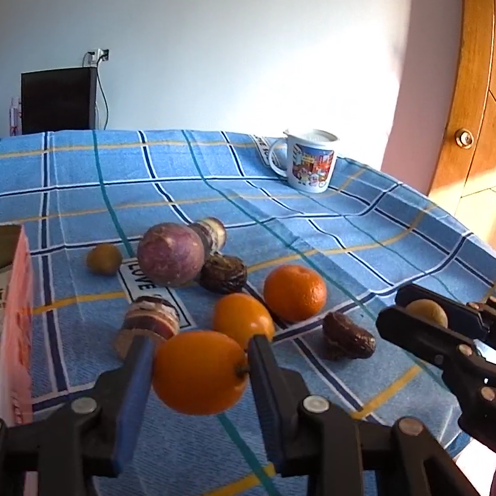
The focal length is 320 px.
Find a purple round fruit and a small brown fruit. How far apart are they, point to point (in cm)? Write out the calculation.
Purple round fruit: at (169, 253), depth ≈ 22.6 cm
Small brown fruit: at (103, 260), depth ≈ 24.5 cm
Gap in the image plane ≈ 5.5 cm
Depth gap = 24.5 - 22.6 = 1.9 cm
Distance = √(gap in the image plane² + depth gap²) = √(5.5² + 1.9²) = 5.8 cm
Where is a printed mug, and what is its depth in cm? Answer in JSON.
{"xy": [308, 160], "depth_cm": 48.4}
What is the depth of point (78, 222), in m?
0.324
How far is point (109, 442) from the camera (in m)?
0.068
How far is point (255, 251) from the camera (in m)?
0.315
